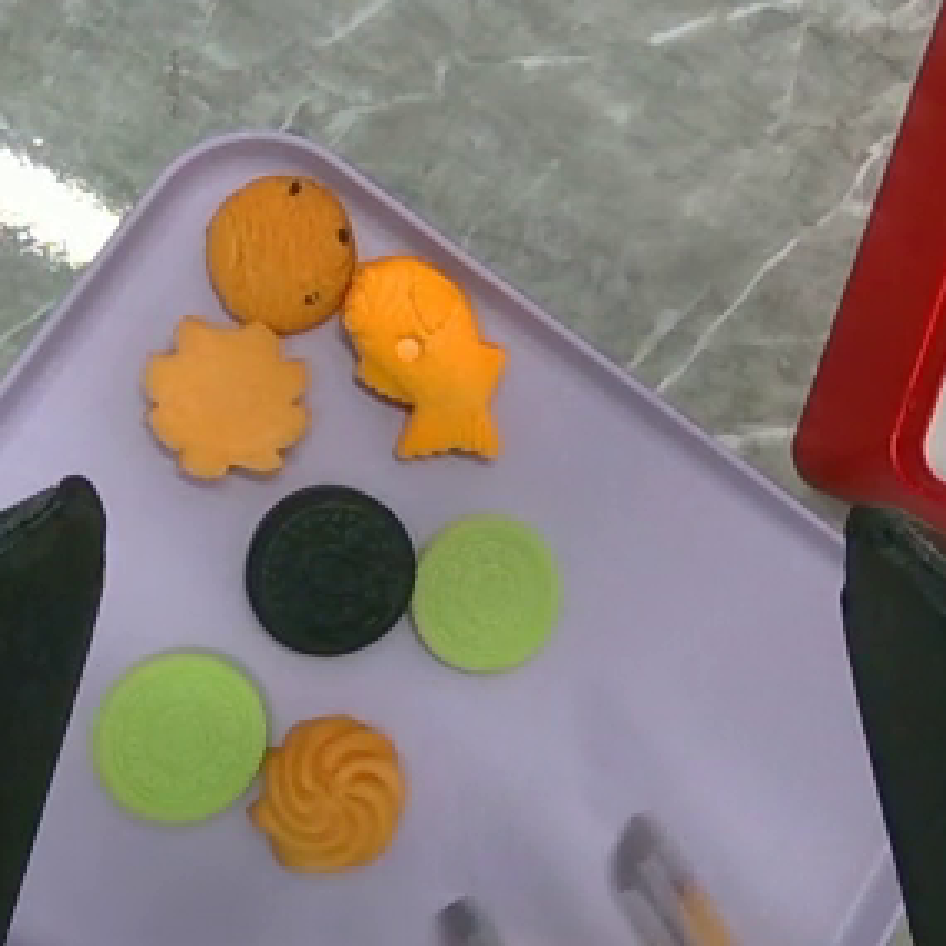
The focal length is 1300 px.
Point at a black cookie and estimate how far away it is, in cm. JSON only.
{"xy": [330, 562], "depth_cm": 34.9}
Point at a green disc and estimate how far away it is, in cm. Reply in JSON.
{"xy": [180, 725], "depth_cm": 33.9}
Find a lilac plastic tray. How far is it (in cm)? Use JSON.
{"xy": [692, 702], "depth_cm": 39.2}
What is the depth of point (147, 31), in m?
0.358
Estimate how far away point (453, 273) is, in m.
0.377
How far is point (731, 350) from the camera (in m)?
0.408
